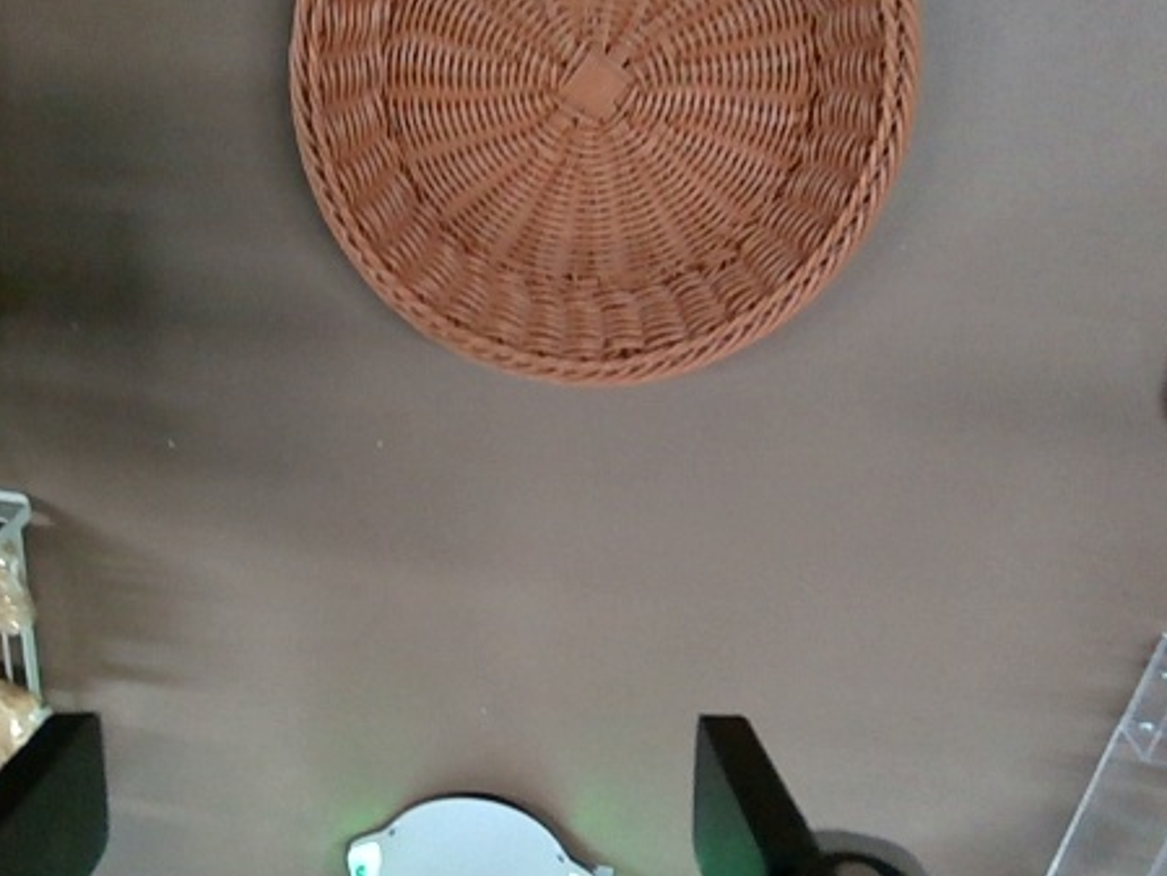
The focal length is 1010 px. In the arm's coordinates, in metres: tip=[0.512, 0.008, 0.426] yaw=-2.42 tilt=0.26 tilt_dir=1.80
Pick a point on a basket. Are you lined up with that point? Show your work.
Basket: at (606, 71)
Where the gripper would land: (548, 214)
Error right in the picture ≈ 0.028 m
Error up in the picture ≈ 0.074 m
Picture right, in the arm's axes = (cos(yaw), sin(yaw)) = (cos(-2.42), sin(-2.42)) = (-0.751, -0.661)
Picture up, in the arm's axes = (-sin(yaw), cos(yaw)) = (0.661, -0.751)
Move = error right × picture right + error up × picture up = 0.028 × (-0.751, -0.661) + 0.074 × (0.661, -0.751) = (0.028, -0.074) m
Goal = tip + move = (0.512, 0.008) + (0.028, -0.074) = (0.540, -0.066) m
Distance to move = √(0.028² + (-0.074)²) = 0.079 m
Lined up (within 0.02 m)? 0.079 ≥ 0.02, so no
